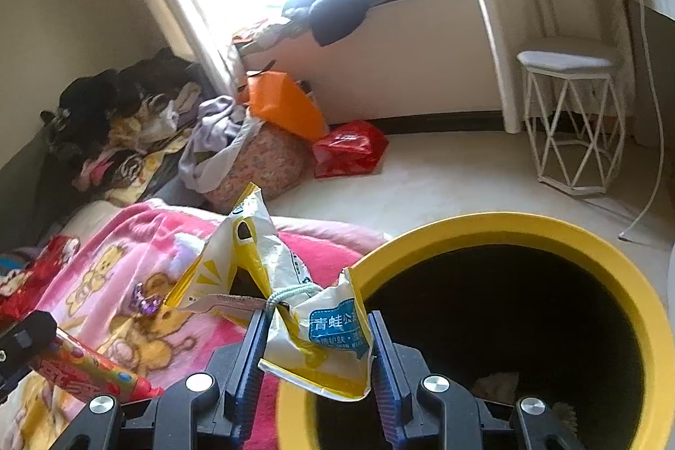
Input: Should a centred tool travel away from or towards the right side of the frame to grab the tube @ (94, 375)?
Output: away from
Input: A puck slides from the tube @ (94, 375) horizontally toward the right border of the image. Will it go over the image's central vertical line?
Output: yes
